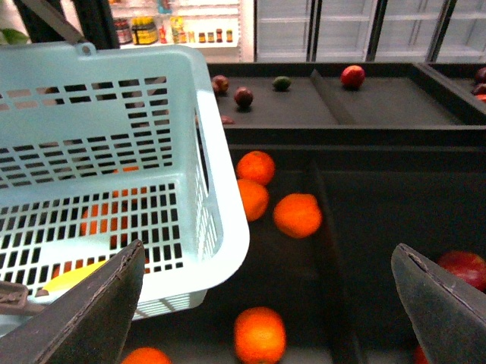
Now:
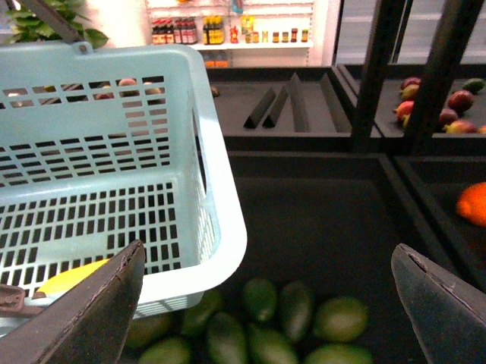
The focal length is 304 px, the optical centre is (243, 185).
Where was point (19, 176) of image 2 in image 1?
[22, 177]
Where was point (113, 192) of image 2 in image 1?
[116, 192]
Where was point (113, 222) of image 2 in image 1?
[116, 223]
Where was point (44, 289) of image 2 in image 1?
[47, 288]
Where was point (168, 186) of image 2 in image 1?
[171, 187]
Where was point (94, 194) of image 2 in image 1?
[97, 195]
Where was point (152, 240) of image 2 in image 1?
[154, 240]
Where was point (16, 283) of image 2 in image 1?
[19, 282]
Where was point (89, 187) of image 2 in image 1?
[92, 188]
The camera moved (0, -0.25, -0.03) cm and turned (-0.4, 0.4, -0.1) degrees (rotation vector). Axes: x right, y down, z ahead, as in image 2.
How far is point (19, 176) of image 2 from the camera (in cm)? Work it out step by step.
In image 1: (22, 177)
Lens distortion: small
Corrected for the turn = (22, 177) rotated by (0.4, -0.4, 0.1) degrees = (19, 174)
Disparity in y = 174 − 176 = -2 px, too small to triangulate
Depth ≈ 41.9 cm
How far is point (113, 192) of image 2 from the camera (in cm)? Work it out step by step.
In image 1: (116, 192)
Lens distortion: small
Corrected for the turn = (116, 192) rotated by (0.4, -0.4, 0.1) degrees = (114, 190)
Disparity in y = 190 − 192 = -2 px, too small to triangulate
Depth ≈ 45.3 cm
